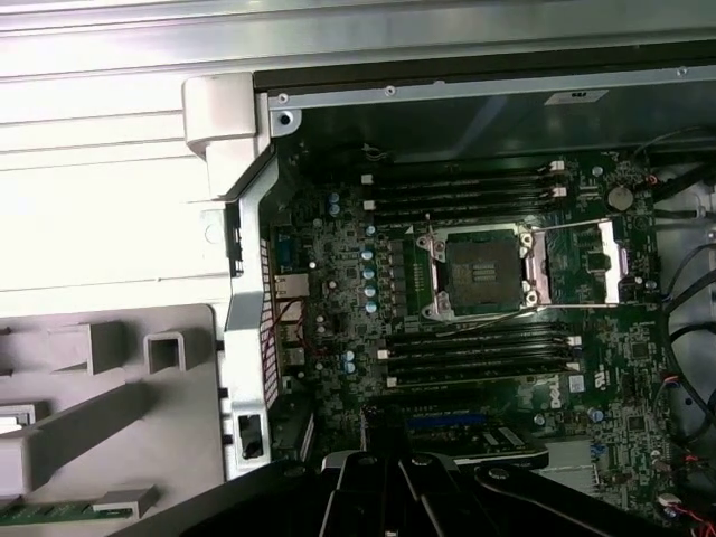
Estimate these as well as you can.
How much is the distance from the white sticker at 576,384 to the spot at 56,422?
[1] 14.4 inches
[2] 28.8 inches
1
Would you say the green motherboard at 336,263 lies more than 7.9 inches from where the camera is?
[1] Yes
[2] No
1
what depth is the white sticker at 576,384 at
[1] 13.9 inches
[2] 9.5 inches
1
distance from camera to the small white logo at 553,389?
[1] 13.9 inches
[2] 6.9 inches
1
